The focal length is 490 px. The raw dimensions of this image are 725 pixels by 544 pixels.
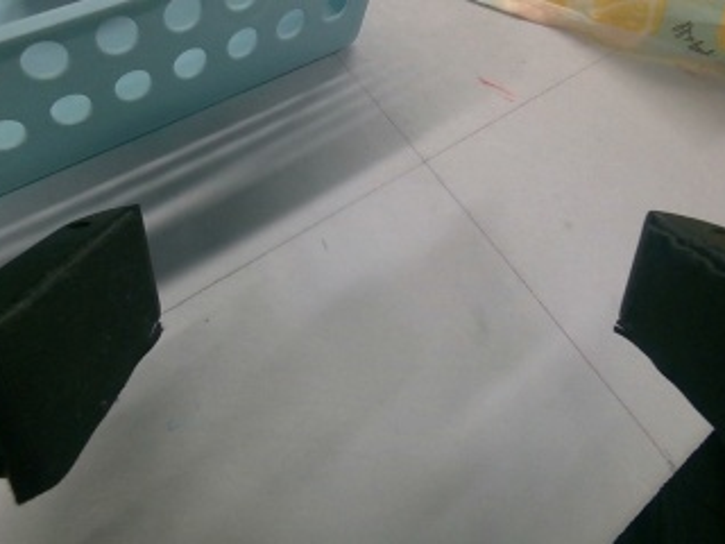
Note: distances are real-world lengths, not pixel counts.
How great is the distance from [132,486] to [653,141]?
18.9 centimetres

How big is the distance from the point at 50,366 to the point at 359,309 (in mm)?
80

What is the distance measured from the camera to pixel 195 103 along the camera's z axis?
0.137 m

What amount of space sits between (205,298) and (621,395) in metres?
0.114

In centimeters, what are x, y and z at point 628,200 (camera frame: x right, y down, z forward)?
(8.6, -2.3, 16.0)

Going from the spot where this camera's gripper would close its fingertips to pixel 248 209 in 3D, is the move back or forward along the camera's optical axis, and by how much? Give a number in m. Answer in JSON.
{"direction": "forward", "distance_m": 0.028}

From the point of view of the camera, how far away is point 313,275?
13.2 centimetres

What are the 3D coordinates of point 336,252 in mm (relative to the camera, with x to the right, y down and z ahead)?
(-7, -5, 135)

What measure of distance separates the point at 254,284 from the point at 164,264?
24 millimetres

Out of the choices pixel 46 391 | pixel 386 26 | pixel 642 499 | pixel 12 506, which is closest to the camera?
pixel 46 391

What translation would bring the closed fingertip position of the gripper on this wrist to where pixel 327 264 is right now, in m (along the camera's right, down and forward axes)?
(-0.013, 0.002, 0.026)

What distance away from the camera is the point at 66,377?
64mm

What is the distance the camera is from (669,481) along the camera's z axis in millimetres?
127

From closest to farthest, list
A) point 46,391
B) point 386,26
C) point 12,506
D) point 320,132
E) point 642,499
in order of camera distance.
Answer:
point 46,391, point 12,506, point 642,499, point 320,132, point 386,26

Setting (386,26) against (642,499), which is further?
(386,26)

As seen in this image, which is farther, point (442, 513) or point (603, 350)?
point (603, 350)

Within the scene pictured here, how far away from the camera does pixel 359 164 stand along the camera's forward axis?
0.147 metres

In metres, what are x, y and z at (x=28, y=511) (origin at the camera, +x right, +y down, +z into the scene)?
(-0.070, 0.050, 0.101)

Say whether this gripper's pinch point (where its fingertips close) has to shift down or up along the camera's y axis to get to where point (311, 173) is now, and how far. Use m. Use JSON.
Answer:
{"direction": "up", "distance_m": 0.024}

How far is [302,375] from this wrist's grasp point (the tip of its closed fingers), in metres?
0.038

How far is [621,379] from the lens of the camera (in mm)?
136

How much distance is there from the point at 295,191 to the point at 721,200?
143 mm

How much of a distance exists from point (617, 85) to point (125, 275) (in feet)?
0.586

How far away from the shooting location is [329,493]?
0.371ft

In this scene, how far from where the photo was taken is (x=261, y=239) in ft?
0.436

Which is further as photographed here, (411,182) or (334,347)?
(411,182)

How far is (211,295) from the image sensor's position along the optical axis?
12.5cm
